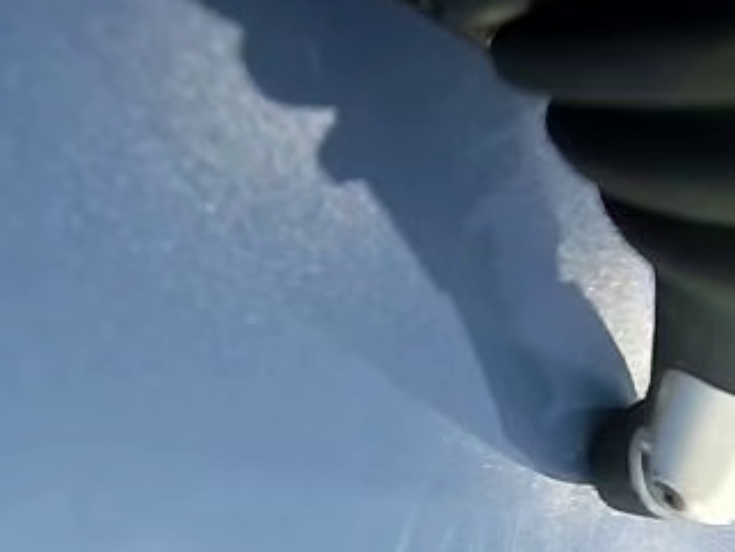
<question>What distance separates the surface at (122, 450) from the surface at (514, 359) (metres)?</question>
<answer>0.058 metres</answer>
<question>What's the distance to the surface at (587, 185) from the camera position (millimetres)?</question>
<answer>110 millimetres</answer>
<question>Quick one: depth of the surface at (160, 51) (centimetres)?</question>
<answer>8.5 centimetres</answer>
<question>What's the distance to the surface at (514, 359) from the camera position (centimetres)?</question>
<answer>10.8 centimetres</answer>
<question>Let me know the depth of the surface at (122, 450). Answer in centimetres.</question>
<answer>8.6 centimetres</answer>
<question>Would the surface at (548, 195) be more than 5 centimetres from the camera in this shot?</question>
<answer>Yes</answer>
